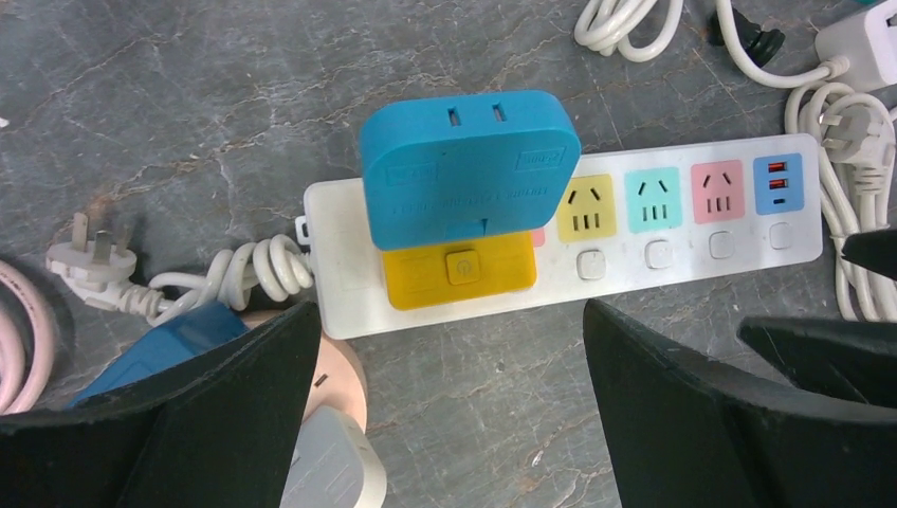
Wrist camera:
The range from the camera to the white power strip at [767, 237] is twenty-seven centimetres.
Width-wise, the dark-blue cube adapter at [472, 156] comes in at six centimetres.
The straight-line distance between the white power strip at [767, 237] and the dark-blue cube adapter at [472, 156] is twenty-three centimetres.
